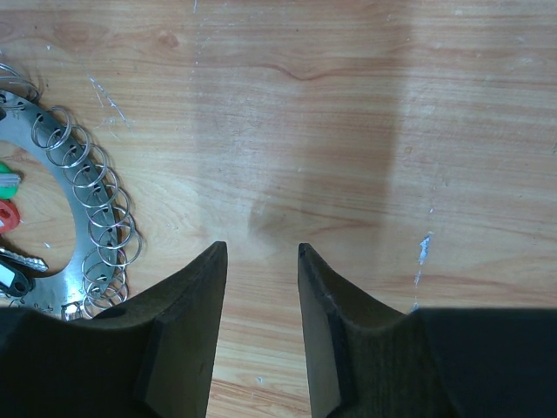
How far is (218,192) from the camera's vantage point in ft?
0.541

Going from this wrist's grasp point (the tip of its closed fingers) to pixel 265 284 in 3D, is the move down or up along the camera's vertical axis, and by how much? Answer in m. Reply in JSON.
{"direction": "down", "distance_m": 0.021}

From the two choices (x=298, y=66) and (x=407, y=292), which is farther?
(x=407, y=292)

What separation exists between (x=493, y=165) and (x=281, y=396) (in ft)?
0.559

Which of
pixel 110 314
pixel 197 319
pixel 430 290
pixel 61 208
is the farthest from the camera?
pixel 61 208

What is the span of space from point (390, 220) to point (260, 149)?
6.6 cm

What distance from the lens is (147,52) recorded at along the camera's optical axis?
0.149m

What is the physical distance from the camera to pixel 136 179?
0.174 metres

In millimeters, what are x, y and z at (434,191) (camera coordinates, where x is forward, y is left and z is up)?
(141, -66, 6)

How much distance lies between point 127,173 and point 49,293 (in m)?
0.108

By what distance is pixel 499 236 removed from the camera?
0.462ft

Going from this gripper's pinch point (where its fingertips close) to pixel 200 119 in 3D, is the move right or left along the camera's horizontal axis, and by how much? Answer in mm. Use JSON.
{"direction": "left", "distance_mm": 28}

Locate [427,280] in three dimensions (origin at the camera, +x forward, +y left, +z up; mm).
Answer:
(155, -70, -34)

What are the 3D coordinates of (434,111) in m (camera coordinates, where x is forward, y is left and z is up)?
(0.130, -0.061, 0.037)

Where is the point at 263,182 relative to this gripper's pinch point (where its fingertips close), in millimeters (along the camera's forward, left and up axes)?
(9, -1, 31)

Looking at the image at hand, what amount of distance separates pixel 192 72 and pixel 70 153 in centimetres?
8.2

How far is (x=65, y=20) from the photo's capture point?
0.153 m

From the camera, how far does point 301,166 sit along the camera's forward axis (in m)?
0.151

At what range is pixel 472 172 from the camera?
5.30 inches

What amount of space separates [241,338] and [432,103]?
15.5cm

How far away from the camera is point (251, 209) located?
0.164 m

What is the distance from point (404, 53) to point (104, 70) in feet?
0.432

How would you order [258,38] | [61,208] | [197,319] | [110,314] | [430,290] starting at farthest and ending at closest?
[61,208]
[430,290]
[258,38]
[197,319]
[110,314]

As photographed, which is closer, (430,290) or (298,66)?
(298,66)

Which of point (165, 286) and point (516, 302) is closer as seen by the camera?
point (165, 286)

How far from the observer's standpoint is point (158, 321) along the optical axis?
0.217 ft

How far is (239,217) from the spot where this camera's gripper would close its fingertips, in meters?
0.026
